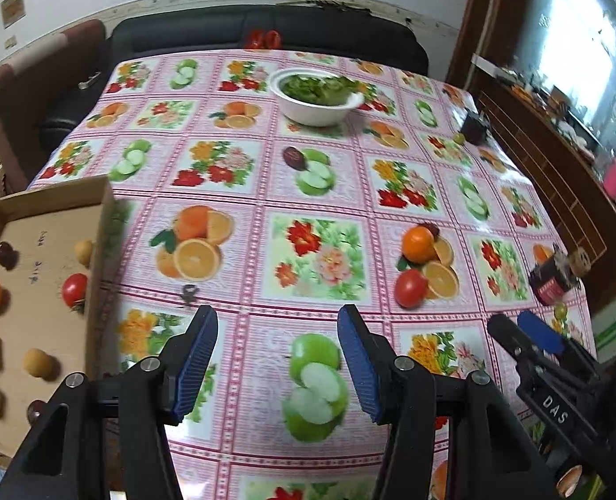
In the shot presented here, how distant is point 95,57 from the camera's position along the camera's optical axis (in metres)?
0.94

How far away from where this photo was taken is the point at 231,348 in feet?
0.64

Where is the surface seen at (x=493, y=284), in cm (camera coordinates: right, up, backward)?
(22.4, -4.3, -27.2)

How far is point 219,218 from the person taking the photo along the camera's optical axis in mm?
266

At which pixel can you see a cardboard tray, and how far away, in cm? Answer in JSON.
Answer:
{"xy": [107, 215], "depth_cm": 21.7}

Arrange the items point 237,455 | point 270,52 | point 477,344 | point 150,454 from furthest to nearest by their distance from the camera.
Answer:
point 270,52 → point 477,344 → point 237,455 → point 150,454

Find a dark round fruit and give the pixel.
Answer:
(5, 254)

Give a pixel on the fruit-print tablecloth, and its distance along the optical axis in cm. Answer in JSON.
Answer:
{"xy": [317, 260], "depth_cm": 25.6}

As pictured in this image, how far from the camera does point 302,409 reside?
0.18 meters

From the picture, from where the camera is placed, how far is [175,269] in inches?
8.86

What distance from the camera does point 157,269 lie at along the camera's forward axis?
0.722 ft

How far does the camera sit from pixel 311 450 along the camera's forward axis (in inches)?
6.21

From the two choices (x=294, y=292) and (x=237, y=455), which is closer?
(x=237, y=455)

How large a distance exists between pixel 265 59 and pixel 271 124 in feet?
0.64

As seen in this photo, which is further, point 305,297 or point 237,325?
point 305,297

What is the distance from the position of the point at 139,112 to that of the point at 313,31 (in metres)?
1.19

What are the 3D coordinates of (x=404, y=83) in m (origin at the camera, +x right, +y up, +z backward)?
(0.227, 0.364, -0.502)

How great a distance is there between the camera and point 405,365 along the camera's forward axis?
0.08m

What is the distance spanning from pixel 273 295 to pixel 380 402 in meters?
0.17

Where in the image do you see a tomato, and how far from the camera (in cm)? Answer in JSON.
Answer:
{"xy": [74, 289], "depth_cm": 15.9}

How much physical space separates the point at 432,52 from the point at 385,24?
1.158 feet
